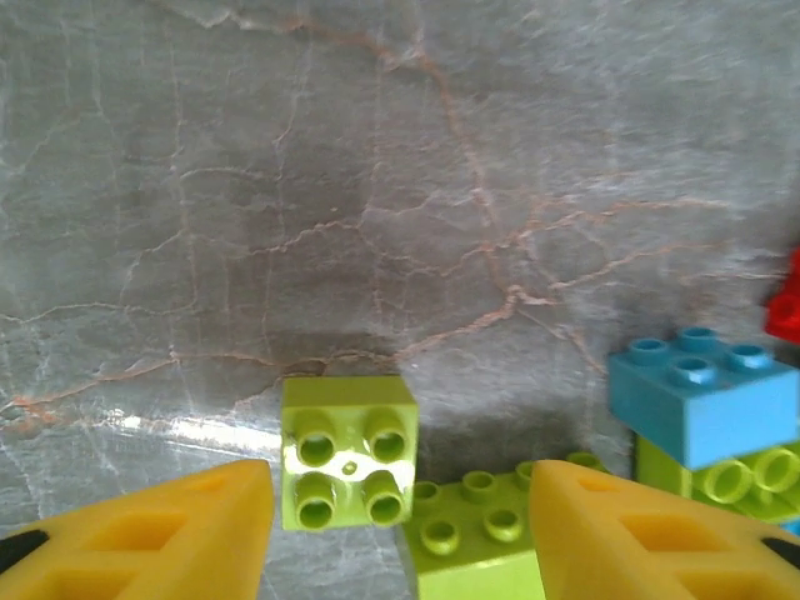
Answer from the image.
Which lateral side of the blue brick at 709,400, as seen in the photo, are the fingertips on?
left
As seen in the picture, which way should the gripper move horizontally to make room between itself and the lime brick at 348,428?
right
